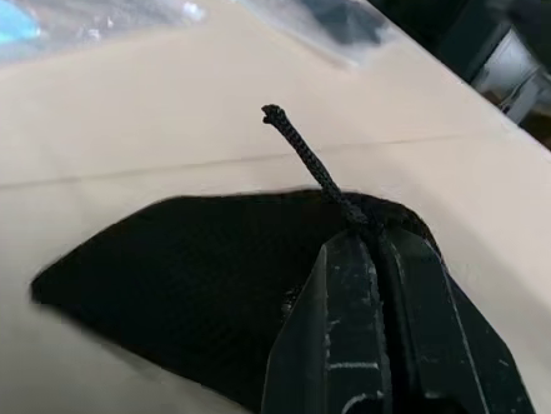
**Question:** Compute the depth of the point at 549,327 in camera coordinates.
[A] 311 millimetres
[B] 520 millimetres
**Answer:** A

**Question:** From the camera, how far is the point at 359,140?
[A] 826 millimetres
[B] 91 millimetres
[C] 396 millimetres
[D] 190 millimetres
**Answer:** C

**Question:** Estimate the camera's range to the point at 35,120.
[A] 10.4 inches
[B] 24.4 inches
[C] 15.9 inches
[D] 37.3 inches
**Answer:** A

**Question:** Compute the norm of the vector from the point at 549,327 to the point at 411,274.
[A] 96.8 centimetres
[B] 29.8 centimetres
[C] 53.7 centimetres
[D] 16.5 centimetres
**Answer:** B

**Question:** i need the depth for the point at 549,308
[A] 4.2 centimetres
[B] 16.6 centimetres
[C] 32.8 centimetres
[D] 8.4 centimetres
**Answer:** C

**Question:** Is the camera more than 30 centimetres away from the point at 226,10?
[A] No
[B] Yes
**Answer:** B

